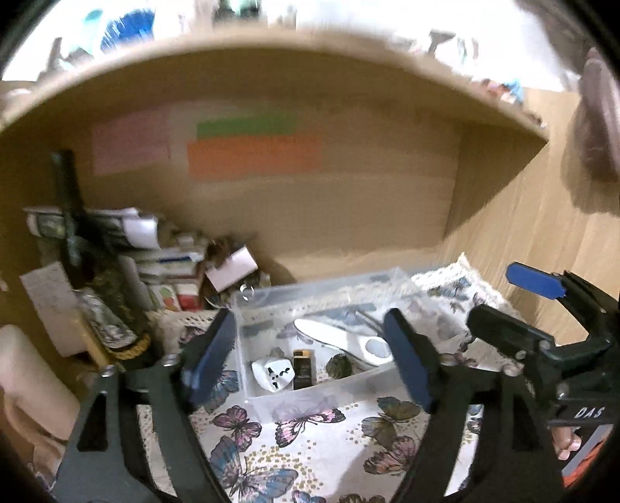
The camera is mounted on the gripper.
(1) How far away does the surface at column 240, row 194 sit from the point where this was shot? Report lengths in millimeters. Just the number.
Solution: 353
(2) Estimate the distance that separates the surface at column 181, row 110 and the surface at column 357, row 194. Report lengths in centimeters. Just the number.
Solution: 32.2
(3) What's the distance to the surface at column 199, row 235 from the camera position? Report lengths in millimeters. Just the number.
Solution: 352
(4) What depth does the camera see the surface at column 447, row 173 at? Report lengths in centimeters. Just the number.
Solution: 43.2
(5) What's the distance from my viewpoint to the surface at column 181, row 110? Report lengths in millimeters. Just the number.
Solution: 265
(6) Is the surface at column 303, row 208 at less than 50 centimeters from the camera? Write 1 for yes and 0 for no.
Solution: 1
